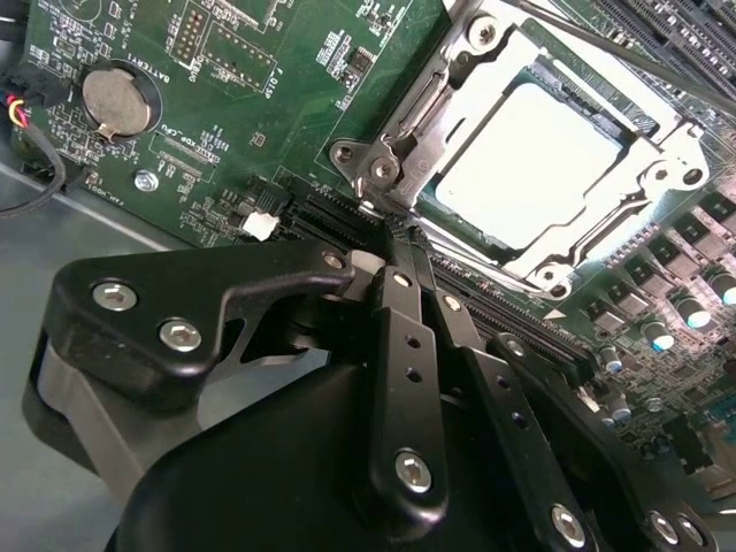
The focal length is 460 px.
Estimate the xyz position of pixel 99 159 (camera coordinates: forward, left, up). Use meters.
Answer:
(0.153, 0.090, 0.039)

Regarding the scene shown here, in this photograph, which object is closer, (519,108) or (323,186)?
(519,108)

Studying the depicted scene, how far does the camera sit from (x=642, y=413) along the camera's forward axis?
0.683 feet

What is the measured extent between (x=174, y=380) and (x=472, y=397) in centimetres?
5.6

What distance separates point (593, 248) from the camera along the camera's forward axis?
15.2cm

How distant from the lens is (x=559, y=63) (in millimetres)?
119

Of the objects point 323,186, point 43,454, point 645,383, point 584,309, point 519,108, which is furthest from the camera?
point 645,383

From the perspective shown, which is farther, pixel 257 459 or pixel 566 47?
pixel 566 47

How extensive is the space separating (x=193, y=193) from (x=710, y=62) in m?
0.16

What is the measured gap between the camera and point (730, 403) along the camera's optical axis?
0.643 feet

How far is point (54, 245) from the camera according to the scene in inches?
5.57

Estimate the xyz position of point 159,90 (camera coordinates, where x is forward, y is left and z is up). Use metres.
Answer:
(0.138, 0.063, 0.056)

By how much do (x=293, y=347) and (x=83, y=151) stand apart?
0.10 meters

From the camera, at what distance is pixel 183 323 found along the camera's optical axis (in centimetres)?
7.3

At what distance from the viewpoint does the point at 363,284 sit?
119mm

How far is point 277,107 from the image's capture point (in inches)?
5.46

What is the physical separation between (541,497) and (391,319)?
0.142 ft
